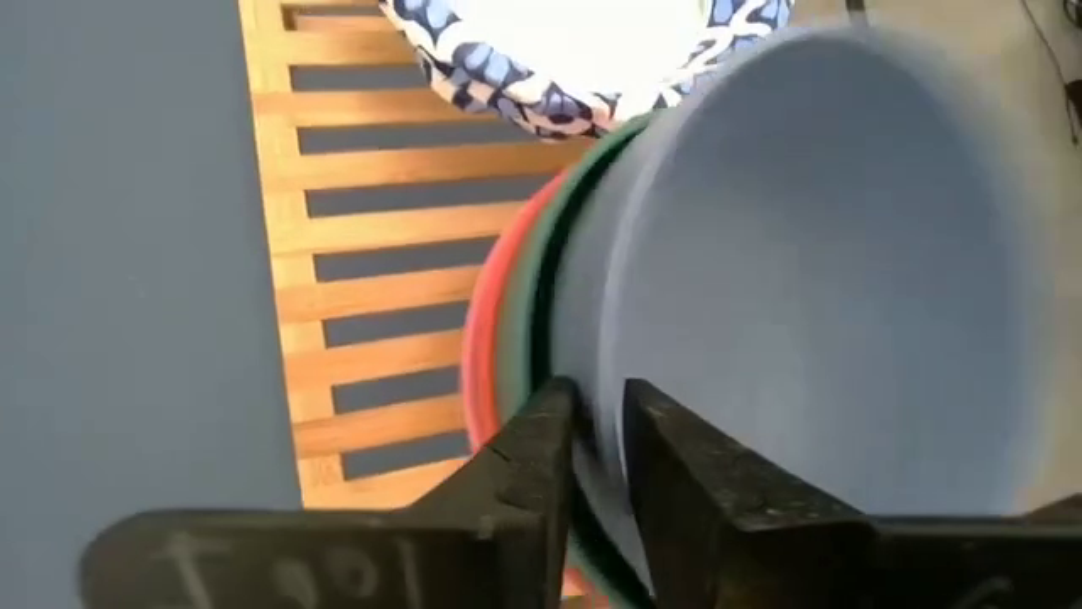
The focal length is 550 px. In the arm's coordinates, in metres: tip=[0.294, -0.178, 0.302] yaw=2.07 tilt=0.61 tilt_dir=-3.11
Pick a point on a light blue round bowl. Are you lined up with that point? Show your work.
Light blue round bowl: pixel (812, 254)
Going straight down, the gripper lands at: (440, 403)
Offset right in the image ≈ 0.079 m
Offset up in the image ≈ 0.042 m
Image right, in the arm's axes = (cos(yaw), sin(yaw)) = (cos(2.07), sin(2.07)) = (-0.479, 0.878)
Image up, in the arm's axes = (-sin(yaw), cos(yaw)) = (-0.878, -0.479)
Move = offset right × image right + offset up × image up = 0.079 × (-0.479, 0.878) + 0.042 × (-0.878, -0.479) = (-0.075, 0.049) m
Goal = tip + move = (0.294, -0.178) + (-0.075, 0.049) = (0.219, -0.129) m
Length of the move = √((-0.075)² + 0.049²) = 0.090 m
Lined up (within 0.02 m)? 0.090 ≥ 0.02, so no
